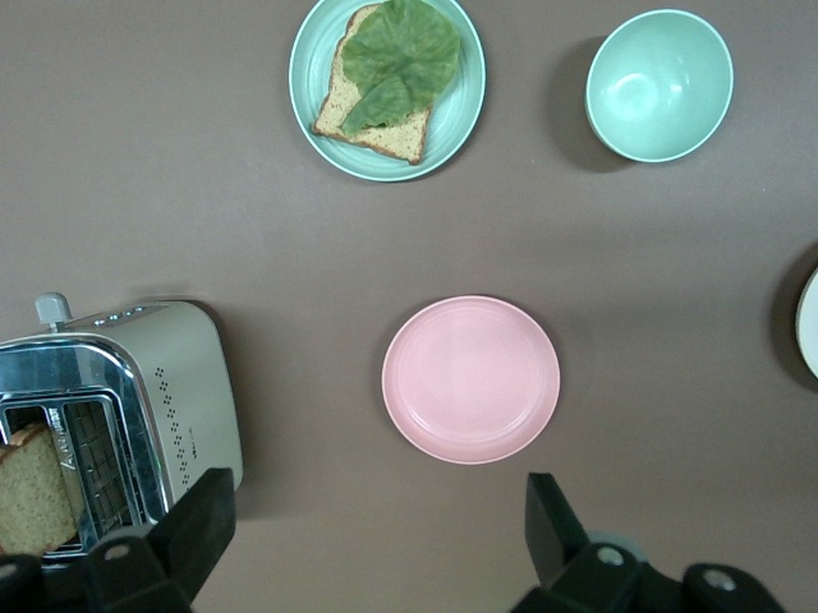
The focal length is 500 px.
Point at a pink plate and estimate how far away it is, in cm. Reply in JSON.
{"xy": [469, 382], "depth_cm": 57.7}
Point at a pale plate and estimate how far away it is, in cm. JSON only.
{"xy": [455, 114], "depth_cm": 51.2}
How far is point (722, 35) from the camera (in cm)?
49.5
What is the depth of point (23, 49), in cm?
53.0
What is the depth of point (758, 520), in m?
0.593
